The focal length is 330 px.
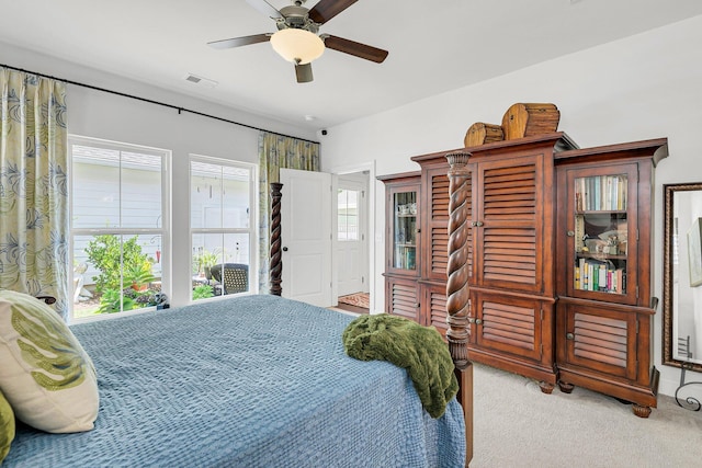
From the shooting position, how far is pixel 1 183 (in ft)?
8.80

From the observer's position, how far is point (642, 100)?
2.58 metres

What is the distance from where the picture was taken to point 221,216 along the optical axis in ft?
13.8

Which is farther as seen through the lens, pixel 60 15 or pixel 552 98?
pixel 552 98

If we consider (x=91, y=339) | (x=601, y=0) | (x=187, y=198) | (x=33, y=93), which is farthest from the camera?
(x=187, y=198)

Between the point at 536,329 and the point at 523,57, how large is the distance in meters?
2.33

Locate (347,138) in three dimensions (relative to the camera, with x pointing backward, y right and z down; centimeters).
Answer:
(-485, -6, -139)

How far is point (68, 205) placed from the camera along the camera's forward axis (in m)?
3.11

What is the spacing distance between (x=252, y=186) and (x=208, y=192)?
587 millimetres

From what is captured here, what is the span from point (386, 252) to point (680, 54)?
2.82 metres

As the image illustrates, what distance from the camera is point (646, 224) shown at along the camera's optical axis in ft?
7.16

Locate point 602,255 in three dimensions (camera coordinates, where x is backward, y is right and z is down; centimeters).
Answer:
(-240, 181, 16)

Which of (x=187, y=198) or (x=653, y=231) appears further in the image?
(x=187, y=198)

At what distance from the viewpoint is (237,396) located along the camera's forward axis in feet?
3.40

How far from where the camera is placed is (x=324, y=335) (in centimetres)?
165

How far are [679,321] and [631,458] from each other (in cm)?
125

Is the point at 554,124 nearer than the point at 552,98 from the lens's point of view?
Yes

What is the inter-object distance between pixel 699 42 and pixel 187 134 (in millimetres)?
4593

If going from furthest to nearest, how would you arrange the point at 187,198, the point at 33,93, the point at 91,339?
the point at 187,198
the point at 33,93
the point at 91,339

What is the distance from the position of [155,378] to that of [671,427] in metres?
2.89

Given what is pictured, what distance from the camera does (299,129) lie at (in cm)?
501

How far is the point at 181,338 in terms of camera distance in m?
1.62

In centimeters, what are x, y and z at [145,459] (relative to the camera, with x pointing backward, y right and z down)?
(-76, -47, 52)
